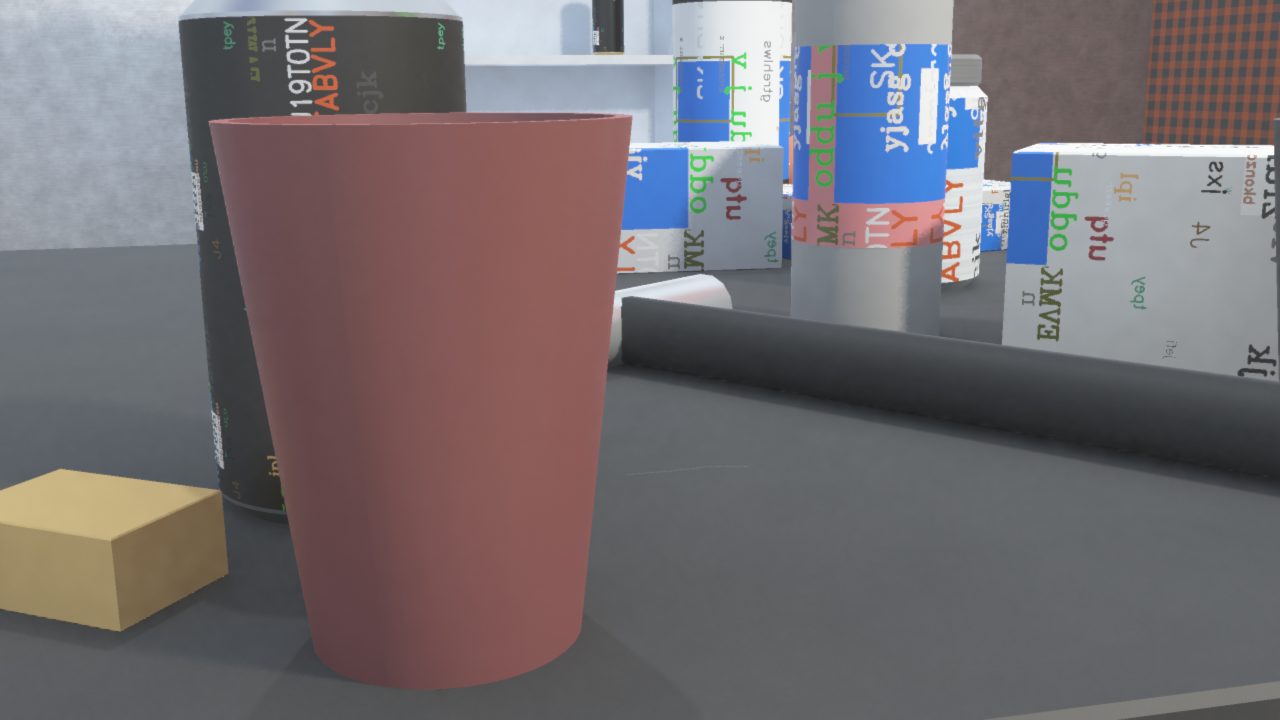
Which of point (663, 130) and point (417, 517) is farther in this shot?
point (663, 130)

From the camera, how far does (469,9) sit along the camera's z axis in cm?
214.5

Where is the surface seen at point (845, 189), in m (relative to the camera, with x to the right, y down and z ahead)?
(0.078, -0.064, 0.475)

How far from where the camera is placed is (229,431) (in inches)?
11.76

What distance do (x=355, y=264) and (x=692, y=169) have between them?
0.497 meters

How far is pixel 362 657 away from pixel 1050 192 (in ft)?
1.042

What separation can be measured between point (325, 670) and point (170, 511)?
0.053m

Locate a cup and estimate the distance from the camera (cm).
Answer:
(432, 372), 19.9 cm

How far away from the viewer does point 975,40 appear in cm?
438.5

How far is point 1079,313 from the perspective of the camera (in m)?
0.449

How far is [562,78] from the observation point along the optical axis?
2.228m

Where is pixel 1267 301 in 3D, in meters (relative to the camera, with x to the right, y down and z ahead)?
(0.211, -0.020, 0.422)

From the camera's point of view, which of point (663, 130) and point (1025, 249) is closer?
point (1025, 249)

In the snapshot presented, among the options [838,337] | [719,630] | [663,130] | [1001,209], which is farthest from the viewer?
[663,130]

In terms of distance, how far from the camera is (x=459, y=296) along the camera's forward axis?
0.643 ft

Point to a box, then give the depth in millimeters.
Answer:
[702,207], 683 millimeters

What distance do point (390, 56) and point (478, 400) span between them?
110 mm

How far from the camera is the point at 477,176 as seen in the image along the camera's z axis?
19.1 cm

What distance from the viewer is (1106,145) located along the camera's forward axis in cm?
48.0
